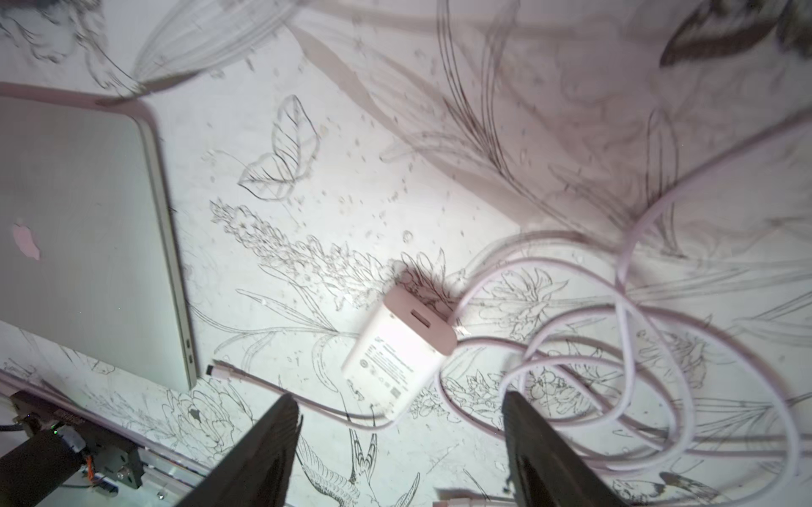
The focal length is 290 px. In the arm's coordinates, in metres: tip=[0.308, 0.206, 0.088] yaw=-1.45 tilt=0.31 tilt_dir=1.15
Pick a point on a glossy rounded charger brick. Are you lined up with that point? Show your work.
Glossy rounded charger brick: pixel (395, 350)
Spot straight below the gripper: (437, 298)
Offset right in the picture: about -0.018 m
Offset up in the picture: about -0.018 m
Picture right, in the arm's axes = (cos(yaw), sin(yaw)) = (cos(-1.45), sin(-1.45)) = (0.121, -0.993)
Picture up, in the arm's axes = (-sin(yaw), cos(yaw)) = (0.993, 0.121)
Move = offset right * picture right + offset up * picture up = -0.018 * (0.121, -0.993) + (-0.018) * (0.993, 0.121) = (-0.020, 0.016) m
New position = tip + move = (0.308, 0.206) + (-0.020, 0.016) = (0.288, 0.222) m
Length of the move = sqrt((-0.020)^2 + 0.016^2) = 0.026 m
Lined up (within 0.02 m)? 0.026 >= 0.02, so no
